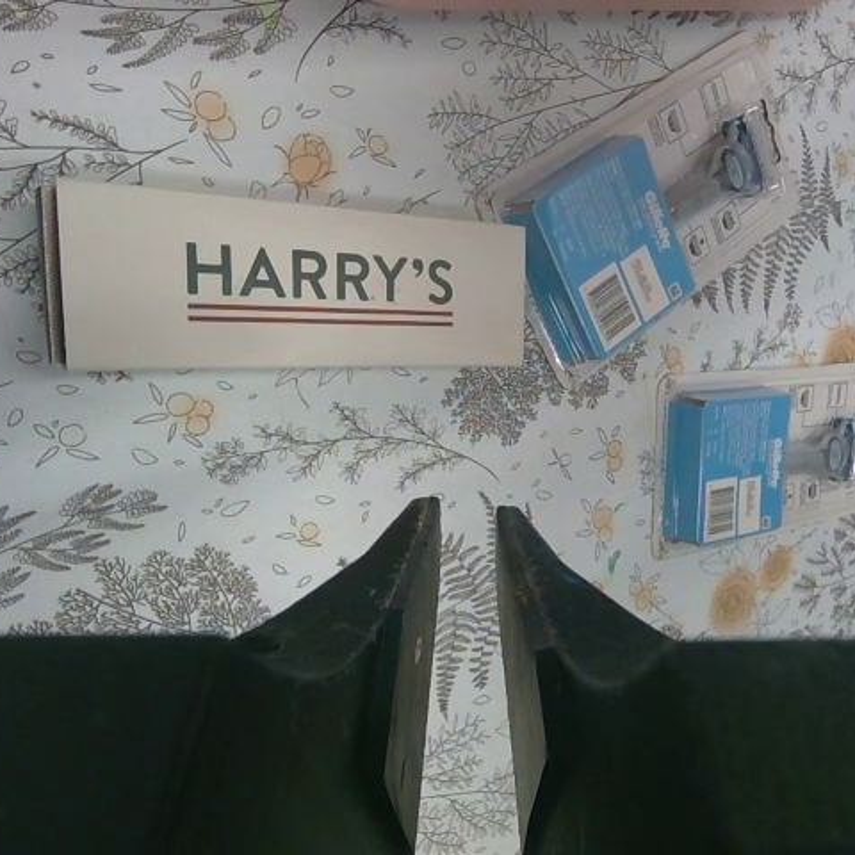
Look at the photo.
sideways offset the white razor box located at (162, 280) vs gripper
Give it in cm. Left: 9.5 cm.
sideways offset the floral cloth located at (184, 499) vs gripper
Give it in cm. Left: 10.7 cm.
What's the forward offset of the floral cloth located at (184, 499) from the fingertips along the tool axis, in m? 0.066 m.
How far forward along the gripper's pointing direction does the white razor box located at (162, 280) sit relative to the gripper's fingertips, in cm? 9.2 cm.
